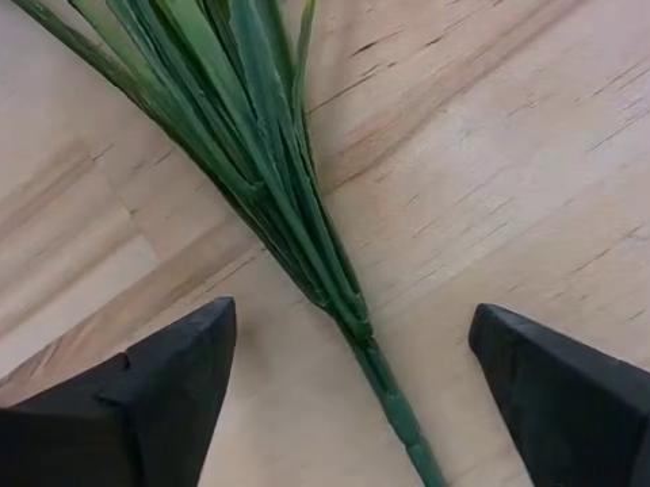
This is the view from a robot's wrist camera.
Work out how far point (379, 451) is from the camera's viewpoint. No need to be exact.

103 mm

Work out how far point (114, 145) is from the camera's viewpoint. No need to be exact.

102 mm

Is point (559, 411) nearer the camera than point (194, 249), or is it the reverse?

point (559, 411)

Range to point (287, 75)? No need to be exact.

94 mm

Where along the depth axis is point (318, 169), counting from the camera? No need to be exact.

99 mm

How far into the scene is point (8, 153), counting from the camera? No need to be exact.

106 mm

